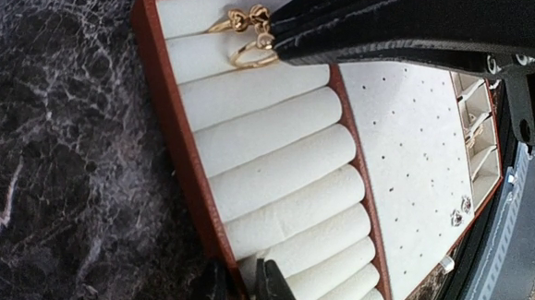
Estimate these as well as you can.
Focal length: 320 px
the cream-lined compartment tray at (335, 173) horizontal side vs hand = Right
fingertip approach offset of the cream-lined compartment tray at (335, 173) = 1 in
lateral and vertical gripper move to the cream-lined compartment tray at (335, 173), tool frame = 1 in right and 1 in up
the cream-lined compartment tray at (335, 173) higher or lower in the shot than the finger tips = Higher
